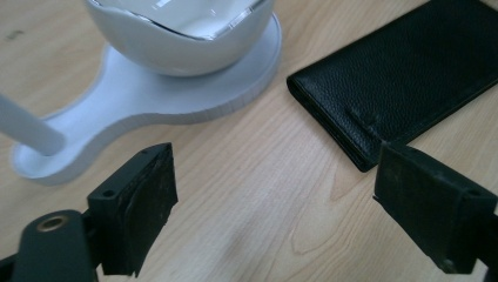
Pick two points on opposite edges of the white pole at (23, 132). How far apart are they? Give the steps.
True size ≈ 2.1 cm
Endpoints: (17, 142), (34, 116)
Size in the image = √((34 - 17)² + (142 - 116)²) = 31 px
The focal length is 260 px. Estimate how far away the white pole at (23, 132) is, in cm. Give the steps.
Distance = focal length × true size / size in the image = 260 × 2.1 / 31 = 17.6 cm
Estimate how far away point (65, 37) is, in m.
0.277
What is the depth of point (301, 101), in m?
0.205
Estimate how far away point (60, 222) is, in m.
0.064
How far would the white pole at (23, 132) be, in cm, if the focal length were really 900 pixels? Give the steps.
Distance = focal length × true size / size in the image = 900 × 2.1 / 31 = 61.0 cm
